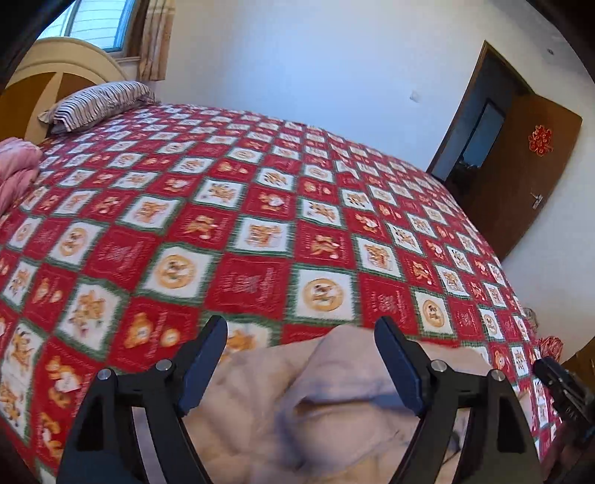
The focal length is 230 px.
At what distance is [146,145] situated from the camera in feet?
1.52

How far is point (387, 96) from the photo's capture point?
1.43m

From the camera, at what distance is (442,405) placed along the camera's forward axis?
1.99 inches

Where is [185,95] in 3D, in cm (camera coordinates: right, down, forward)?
(-93.5, -131.4, 134.7)

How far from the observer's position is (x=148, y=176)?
0.37 m

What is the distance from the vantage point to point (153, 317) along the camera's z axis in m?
0.21

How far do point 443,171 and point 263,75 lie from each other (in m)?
3.45

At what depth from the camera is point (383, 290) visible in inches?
12.62

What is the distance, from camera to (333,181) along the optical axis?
54.8 cm

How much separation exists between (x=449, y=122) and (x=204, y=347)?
2357 mm

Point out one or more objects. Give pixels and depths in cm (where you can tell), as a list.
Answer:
- striped pillow (100, 104)
- pale beige padded coat (297, 409): 14.1 cm
- pink quilt (14, 167)

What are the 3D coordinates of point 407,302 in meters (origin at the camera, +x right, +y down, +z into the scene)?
(0.164, 0.069, 0.319)

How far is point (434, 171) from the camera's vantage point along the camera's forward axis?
3336 mm

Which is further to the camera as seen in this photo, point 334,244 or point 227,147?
point 227,147

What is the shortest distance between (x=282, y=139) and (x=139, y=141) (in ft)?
1.52

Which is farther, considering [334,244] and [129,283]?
[334,244]

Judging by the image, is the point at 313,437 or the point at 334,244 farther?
the point at 334,244

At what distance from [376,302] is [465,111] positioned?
4.16m
